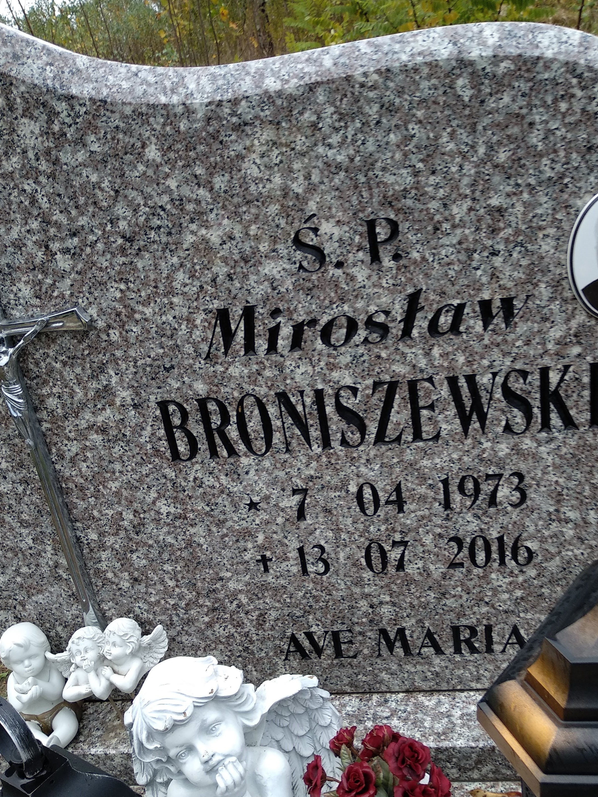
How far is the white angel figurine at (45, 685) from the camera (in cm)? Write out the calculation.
Edge pixels: (7, 630), (67, 744)
True size ≈ 15.1 cm
Size in the image = √((67 − 7)² + (744 − 630)²) = 129 px
Focal length ≈ 760 px
Depth = focal length × true size / size in the image = 760 × 15.1 / 129 = 89.0 cm
